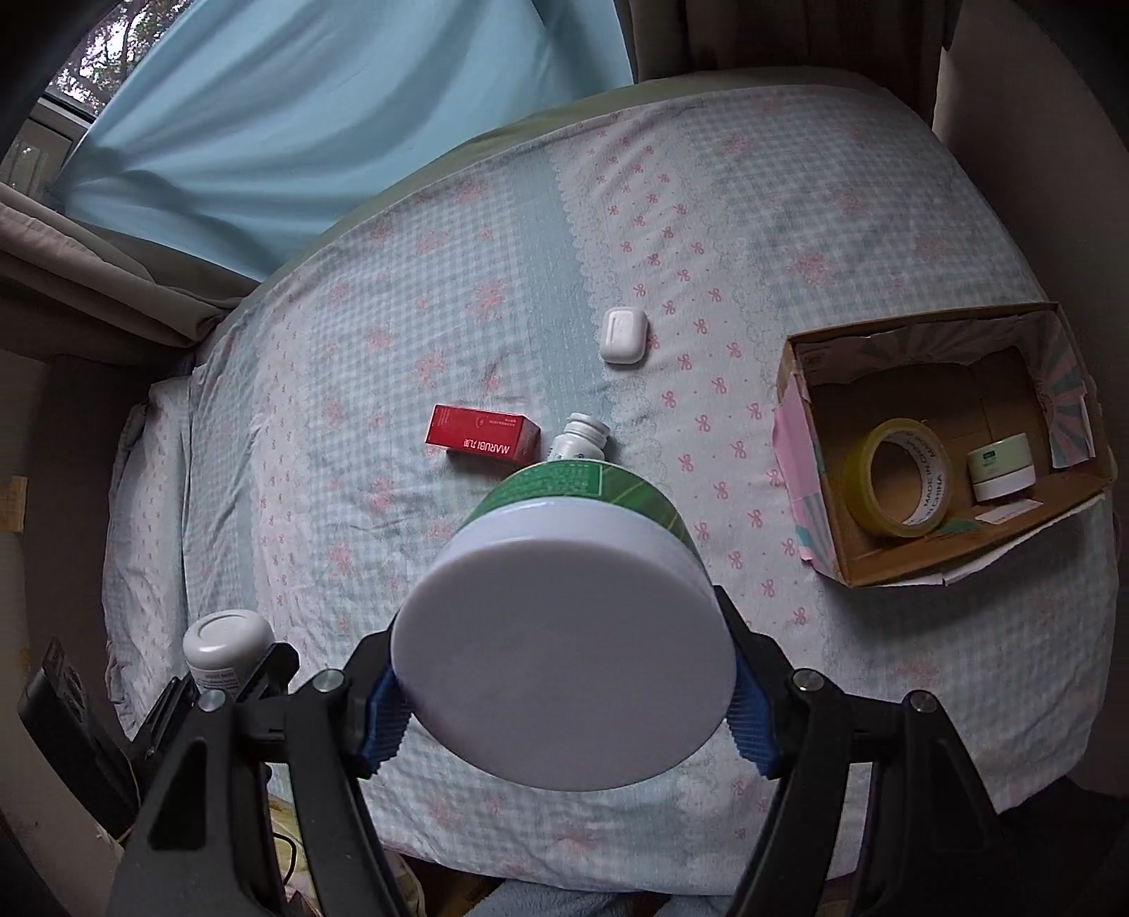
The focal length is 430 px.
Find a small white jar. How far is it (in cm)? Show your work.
Position in the image: (586, 434)
Edge pixels: (558, 435), (604, 445)
Span in the image = √((604 − 558)² + (445 − 435)²) = 47 px
True span ≈ 4.1 cm
Distance from the camera = focal length × true span ÷ span in the image = 430 × 4.1 ÷ 47 = 37.5 cm
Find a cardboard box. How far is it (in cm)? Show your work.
Position in the image: (507, 437)
Edge pixels: (480, 454), (489, 411)
Span in the image = √((489 − 480)² + (454 − 411)²) = 44 px
True span ≈ 4.2 cm
Distance from the camera = focal length × true span ÷ span in the image = 430 × 4.2 ÷ 44 = 41.0 cm
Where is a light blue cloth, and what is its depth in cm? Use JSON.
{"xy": [291, 160], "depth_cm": 60.5}
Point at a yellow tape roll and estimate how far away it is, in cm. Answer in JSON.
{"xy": [907, 434], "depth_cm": 27.3}
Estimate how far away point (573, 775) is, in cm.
8.4
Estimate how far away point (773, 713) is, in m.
0.07
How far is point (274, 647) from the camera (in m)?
0.17
